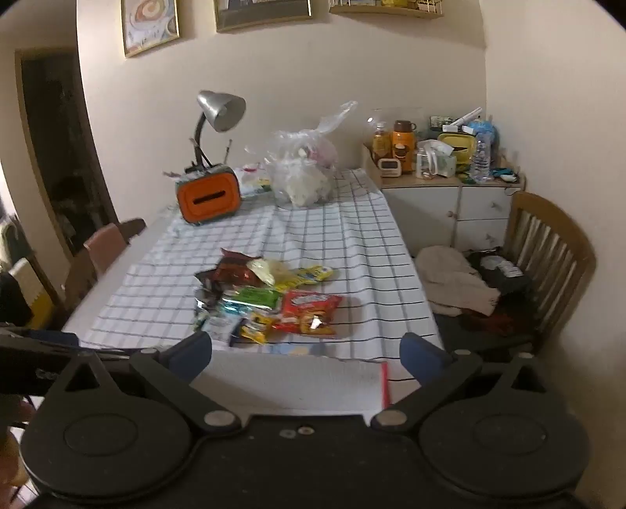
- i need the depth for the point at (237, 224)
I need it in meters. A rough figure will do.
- 0.82 m from the camera.
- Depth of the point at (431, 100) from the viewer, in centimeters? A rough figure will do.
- Close to 99 cm.
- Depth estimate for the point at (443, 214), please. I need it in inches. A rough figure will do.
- Looks like 37 in.
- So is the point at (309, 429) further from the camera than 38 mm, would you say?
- yes
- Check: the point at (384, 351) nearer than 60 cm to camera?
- yes
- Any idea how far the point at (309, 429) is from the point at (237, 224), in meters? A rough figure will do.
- Looks like 0.80 m.
